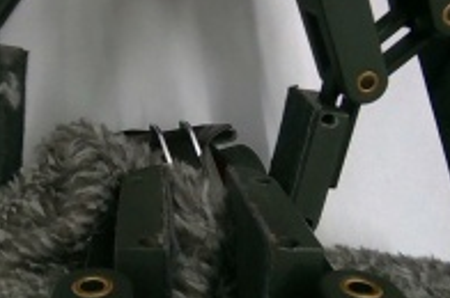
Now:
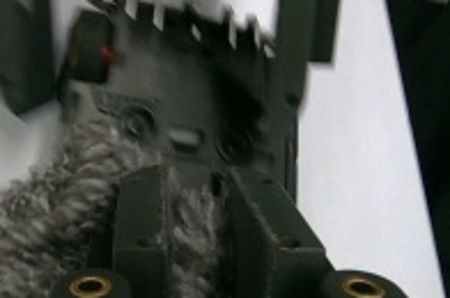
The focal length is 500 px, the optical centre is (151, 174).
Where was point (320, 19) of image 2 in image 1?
moved
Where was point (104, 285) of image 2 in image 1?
on the gripper
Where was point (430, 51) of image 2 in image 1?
out of view
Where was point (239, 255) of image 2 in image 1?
on the gripper
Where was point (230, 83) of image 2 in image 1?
hidden
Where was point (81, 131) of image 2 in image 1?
moved
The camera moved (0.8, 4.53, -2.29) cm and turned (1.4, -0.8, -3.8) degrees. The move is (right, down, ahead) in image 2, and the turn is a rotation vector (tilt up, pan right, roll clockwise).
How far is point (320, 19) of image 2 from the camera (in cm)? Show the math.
Match in image 1: it moved, so can't triangulate
Depth by eye ≈ 11.2 cm
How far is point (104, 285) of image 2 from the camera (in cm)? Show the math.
Match in image 1: it moves with the camera, so can't triangulate
Depth by eye ≈ 6.9 cm
